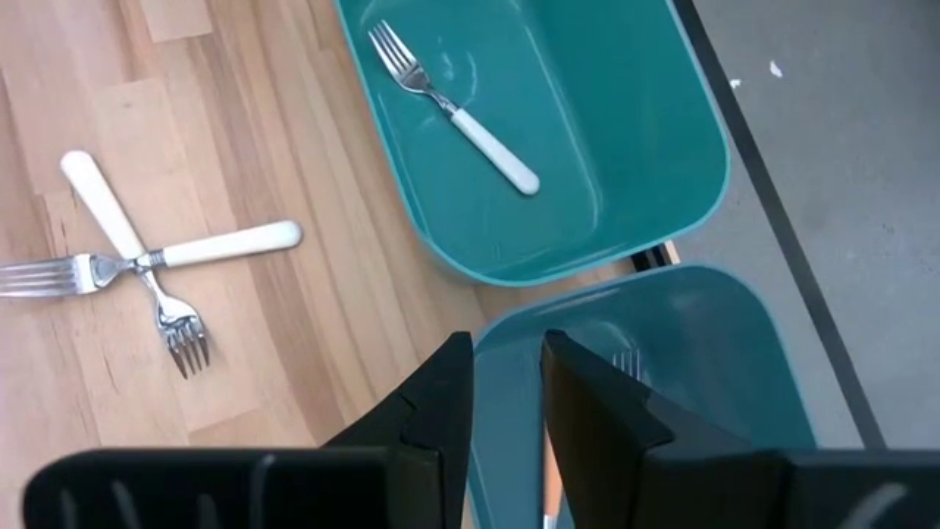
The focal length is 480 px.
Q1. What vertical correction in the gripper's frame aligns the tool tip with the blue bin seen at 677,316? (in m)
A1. Go 0.083 metres down.

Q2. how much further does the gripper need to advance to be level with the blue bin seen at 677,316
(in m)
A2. 0.183 metres in the pointing direction.

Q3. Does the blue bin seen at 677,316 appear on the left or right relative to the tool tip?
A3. Easy: right.

